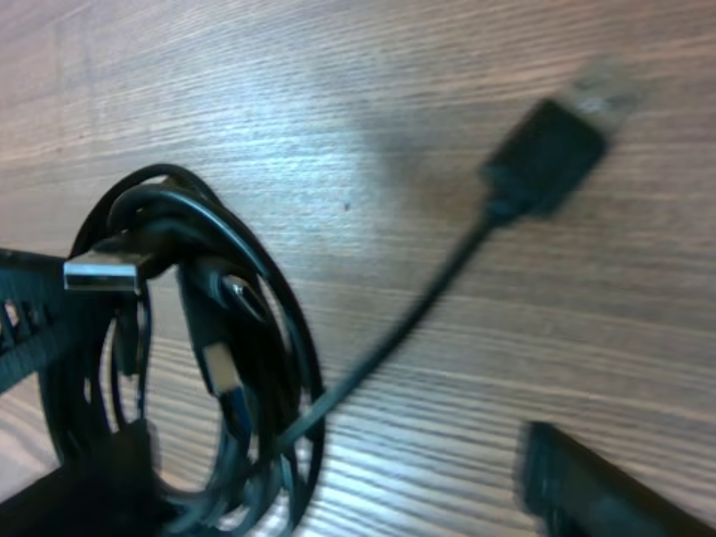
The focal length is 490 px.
For the fingers to line up with the silver connector at pixel 600,96, the hand should shift 9.5 centimetres to the right.
The estimated depth of the silver connector at pixel 600,96 from the camera is 18.0 centimetres.
